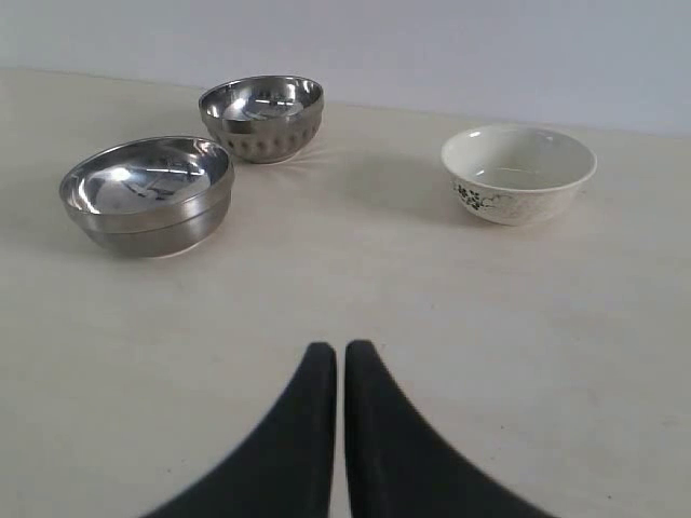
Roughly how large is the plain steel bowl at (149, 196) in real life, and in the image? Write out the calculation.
True size ≈ 12.5 cm
Edges: (76, 222), (232, 170)
Size in pixels = √((232 − 76)² + (222 − 170)²) = 164 px
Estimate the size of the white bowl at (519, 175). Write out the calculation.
True size ≈ 11.2 cm
Edges: (444, 163), (579, 186)
Size in pixels = √((579 − 444)² + (186 − 163)²) = 137 px
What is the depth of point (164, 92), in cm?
80.8
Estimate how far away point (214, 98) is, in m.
0.593
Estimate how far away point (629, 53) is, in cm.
56.0
